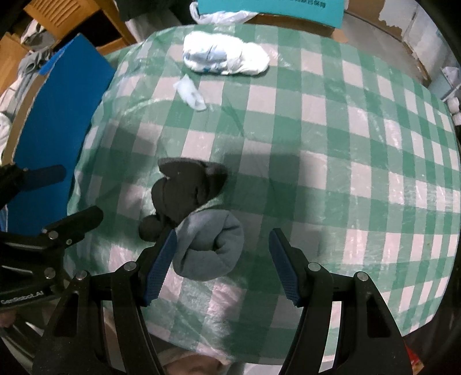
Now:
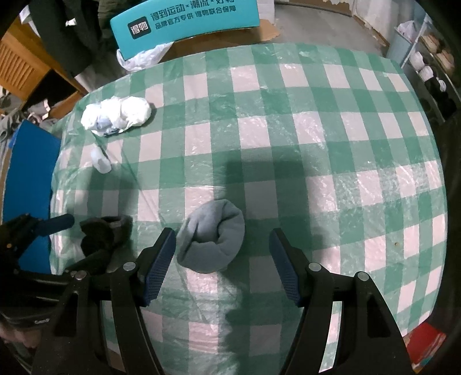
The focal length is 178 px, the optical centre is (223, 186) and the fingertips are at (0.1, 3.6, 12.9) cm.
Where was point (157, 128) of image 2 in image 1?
[270, 84]
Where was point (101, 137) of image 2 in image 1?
[192, 72]
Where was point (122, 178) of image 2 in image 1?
[221, 121]
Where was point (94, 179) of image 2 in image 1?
[176, 115]
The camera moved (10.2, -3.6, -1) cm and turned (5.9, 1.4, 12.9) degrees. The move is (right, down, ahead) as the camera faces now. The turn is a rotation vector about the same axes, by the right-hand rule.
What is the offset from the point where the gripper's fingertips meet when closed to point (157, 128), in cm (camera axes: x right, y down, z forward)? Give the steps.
In image 1: (270, 84)
Lens distortion: too large to triangulate
Depth by eye ≈ 19.3 cm
Right of the camera ≈ -7.8 cm
Down from the camera ≈ -6.8 cm
From the fingertips = (right, down, depth) - fingertips = (-7.8, -6.8, 19.3) - (0.1, 3.6, 12.9) = (-7.9, -10.4, 6.4) cm
If I closed now, would that point be between the fingertips? no
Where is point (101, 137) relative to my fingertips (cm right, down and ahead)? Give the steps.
In image 1: (192, 72)
Lens distortion: too large to triangulate
Depth by eye ≈ 20.4 cm
Right of the camera ≈ -17.4 cm
Down from the camera ≈ -7.0 cm
From the fingertips = (right, down, depth) - fingertips = (-17.4, -7.0, 20.4) - (0.1, 3.6, 12.9) = (-17.5, -10.6, 7.5) cm
If I closed now, would that point be between the fingertips? no
